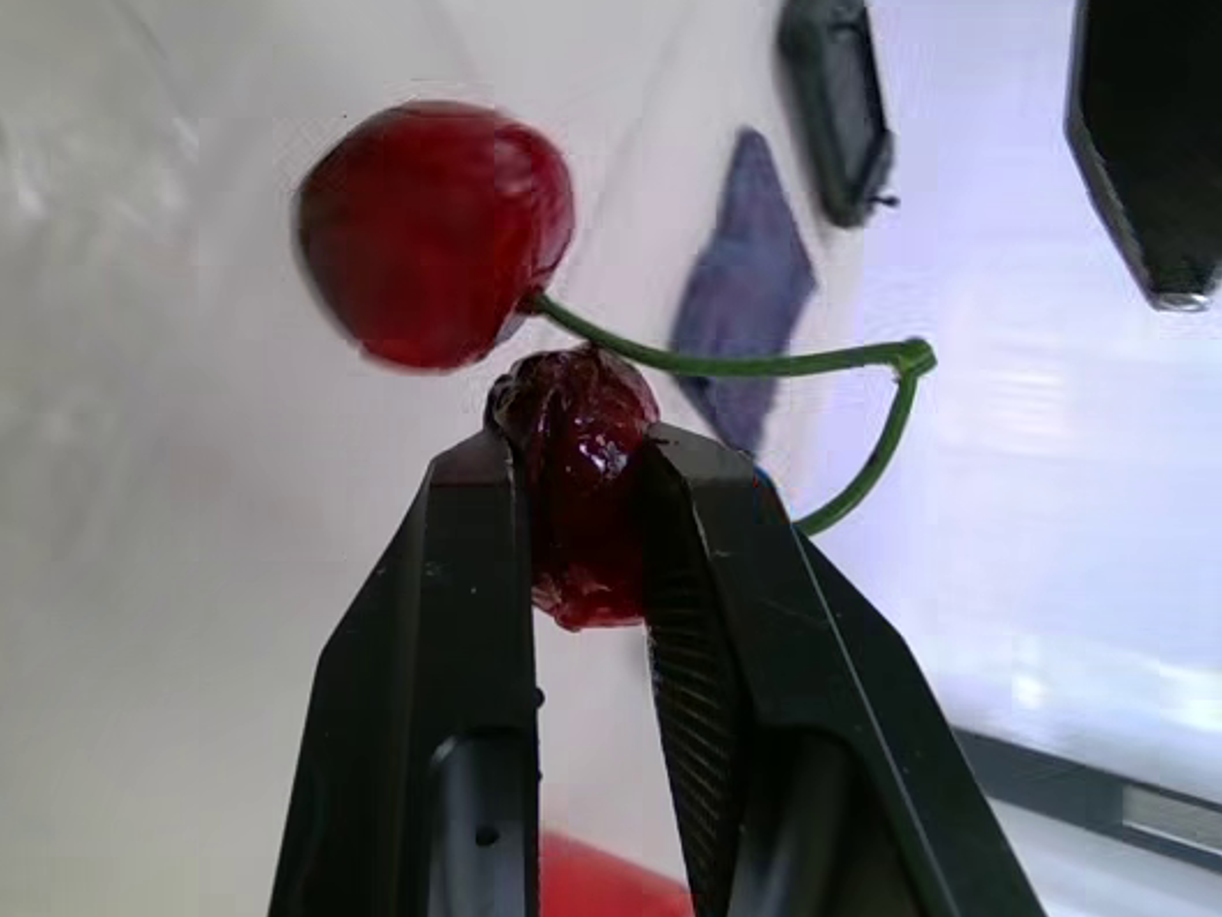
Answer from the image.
The width across the cherry located at 435,215 works out to 32 millimetres.
